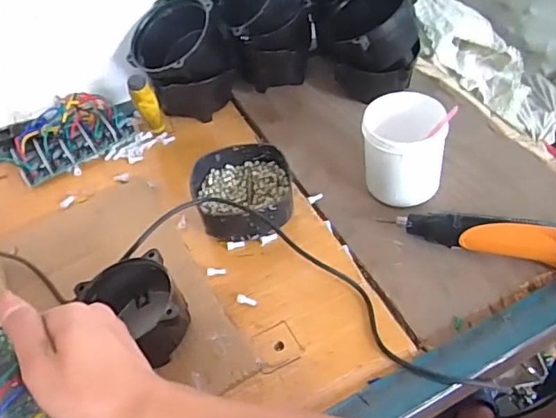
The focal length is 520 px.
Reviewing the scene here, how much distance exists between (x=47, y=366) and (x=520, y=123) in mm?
1382

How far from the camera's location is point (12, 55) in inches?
31.57

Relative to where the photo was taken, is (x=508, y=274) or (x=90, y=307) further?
(x=508, y=274)

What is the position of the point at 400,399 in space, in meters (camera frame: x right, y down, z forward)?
(0.114, 0.178, 0.474)

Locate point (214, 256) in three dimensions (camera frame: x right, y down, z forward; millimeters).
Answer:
(-74, 57, 625)

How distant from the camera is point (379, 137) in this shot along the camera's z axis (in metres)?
0.587

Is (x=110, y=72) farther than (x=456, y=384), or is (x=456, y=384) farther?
(x=110, y=72)

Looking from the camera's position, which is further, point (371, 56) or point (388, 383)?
point (371, 56)

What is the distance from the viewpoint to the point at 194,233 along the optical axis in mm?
651

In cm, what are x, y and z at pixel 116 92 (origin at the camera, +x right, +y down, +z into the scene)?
(-25.6, -18.5, 85.9)

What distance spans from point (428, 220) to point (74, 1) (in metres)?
0.609

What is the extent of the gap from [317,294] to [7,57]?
584mm

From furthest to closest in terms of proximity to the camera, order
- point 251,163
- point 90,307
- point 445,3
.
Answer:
point 445,3
point 251,163
point 90,307

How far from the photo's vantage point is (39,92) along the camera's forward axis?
2.703 ft

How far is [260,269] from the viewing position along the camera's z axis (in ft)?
1.999

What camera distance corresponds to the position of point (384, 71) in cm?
72.4

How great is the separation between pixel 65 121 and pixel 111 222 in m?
0.205

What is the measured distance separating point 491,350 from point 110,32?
70.1 cm

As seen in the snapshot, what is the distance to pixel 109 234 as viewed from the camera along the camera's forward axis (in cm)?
67.3

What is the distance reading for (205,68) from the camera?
751mm

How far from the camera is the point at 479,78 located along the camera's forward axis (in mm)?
1039

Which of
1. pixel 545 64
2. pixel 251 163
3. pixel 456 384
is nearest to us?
pixel 456 384

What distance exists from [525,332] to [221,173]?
15.98 inches
